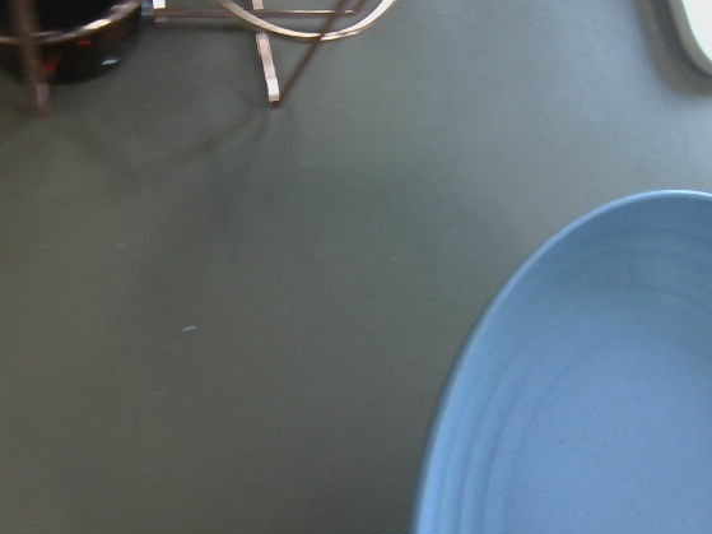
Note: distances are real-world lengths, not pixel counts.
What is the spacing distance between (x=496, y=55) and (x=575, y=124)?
0.061 metres

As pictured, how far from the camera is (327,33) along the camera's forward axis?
0.279m

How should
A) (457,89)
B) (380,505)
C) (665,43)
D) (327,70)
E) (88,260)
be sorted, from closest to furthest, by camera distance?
(88,260), (380,505), (327,70), (457,89), (665,43)

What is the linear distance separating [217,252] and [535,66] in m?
0.210

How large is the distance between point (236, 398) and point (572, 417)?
0.409 feet

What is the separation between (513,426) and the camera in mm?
199

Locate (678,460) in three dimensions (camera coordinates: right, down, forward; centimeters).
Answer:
(12.0, 7.2, 22.0)

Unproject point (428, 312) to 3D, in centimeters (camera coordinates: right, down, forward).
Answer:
(3.3, 2.1, 27.1)

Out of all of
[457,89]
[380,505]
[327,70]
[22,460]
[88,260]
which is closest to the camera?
[22,460]

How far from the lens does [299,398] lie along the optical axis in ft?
0.789

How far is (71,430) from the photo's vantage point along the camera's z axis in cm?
20.6

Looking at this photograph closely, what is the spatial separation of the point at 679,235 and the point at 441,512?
132 millimetres

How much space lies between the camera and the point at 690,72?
15.19 inches

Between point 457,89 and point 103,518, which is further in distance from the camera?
point 457,89

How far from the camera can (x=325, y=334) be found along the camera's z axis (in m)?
0.250

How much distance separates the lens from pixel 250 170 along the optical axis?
25.0 centimetres

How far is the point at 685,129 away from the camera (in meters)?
0.372

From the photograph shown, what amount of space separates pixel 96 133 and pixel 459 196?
16.4 centimetres

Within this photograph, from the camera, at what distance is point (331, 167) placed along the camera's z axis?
10.47 inches

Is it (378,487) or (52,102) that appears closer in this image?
(52,102)

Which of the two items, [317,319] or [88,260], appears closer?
[88,260]

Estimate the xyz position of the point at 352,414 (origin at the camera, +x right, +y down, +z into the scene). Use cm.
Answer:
(-0.2, 6.1, 24.8)

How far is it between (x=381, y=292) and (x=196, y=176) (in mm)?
93
